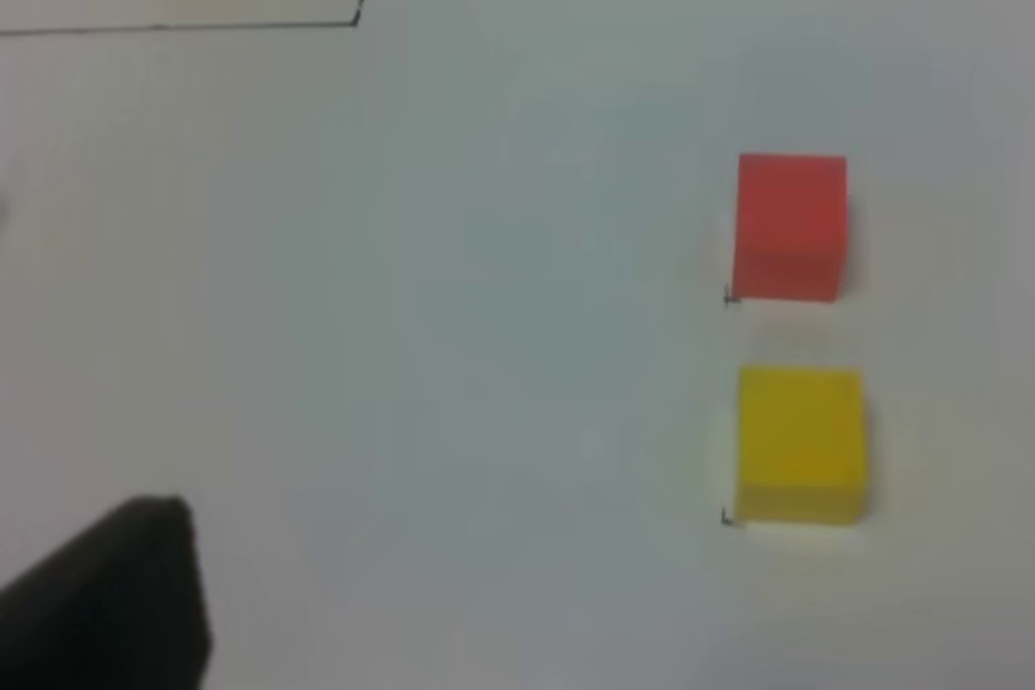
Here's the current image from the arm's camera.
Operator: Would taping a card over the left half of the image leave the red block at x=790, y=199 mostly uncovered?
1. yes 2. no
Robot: 1. yes
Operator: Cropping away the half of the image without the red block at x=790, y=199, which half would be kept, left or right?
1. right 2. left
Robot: 1. right
